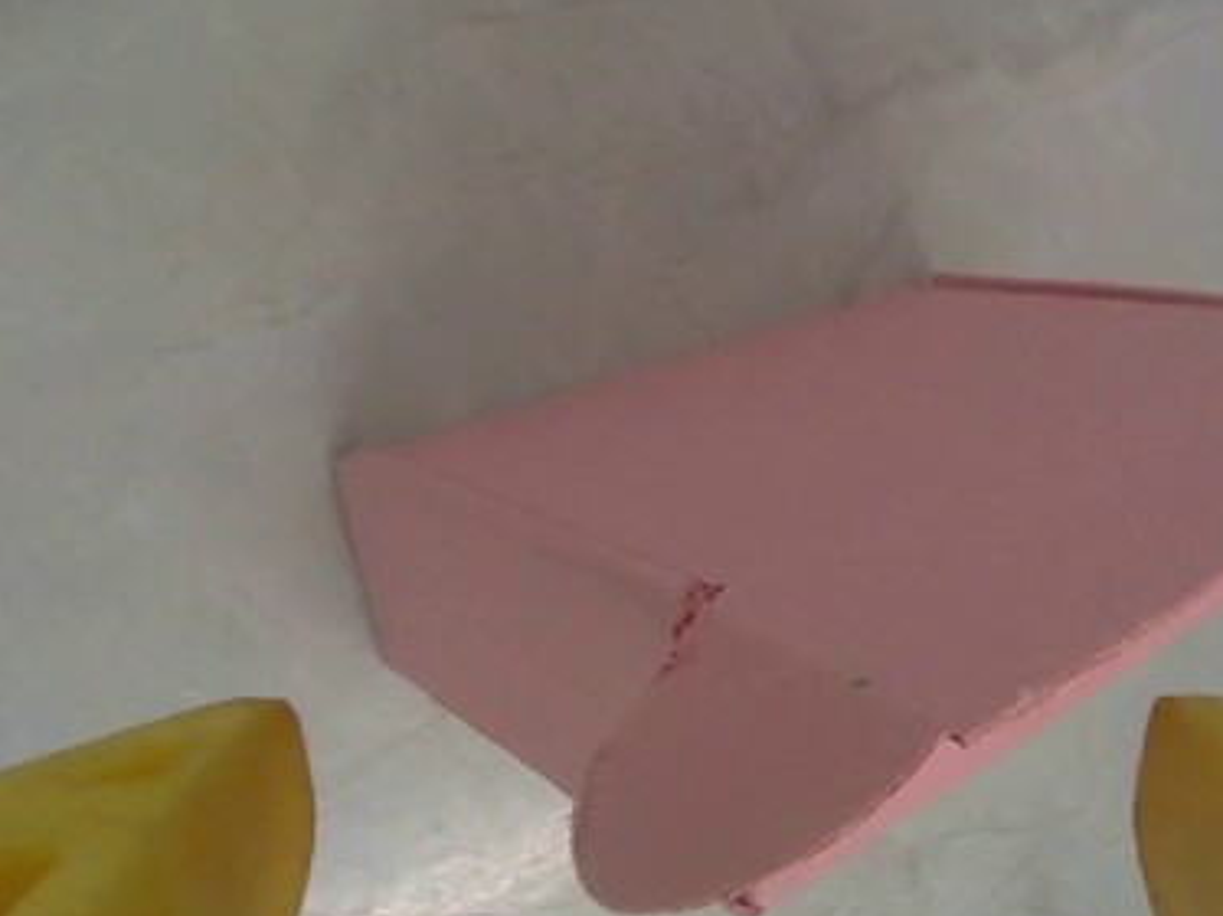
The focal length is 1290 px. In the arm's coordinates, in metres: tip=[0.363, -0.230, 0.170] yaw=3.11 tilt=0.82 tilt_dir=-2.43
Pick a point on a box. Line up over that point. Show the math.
Box: pixel (995, 475)
Where the gripper would land: (150, 546)
Error right in the picture ≈ 0.084 m
Error up in the picture ≈ 0.014 m
Picture right, in the arm's axes = (cos(yaw), sin(yaw)) = (cos(3.11), sin(3.11)) = (-1.000, 0.032)
Picture up, in the arm's axes = (-sin(yaw), cos(yaw)) = (-0.032, -1.000)
Move = error right × picture right + error up × picture up = 0.084 × (-1.000, 0.032) + 0.014 × (-0.032, -1.000) = (-0.084, -0.011) m
Goal = tip + move = (0.363, -0.230) + (-0.084, -0.011) = (0.279, -0.241) m
Distance to move = √((-0.084)² + (-0.011)²) = 0.085 m
Already lined up (within 0.02 m)? 0.085 ≥ 0.02, so no
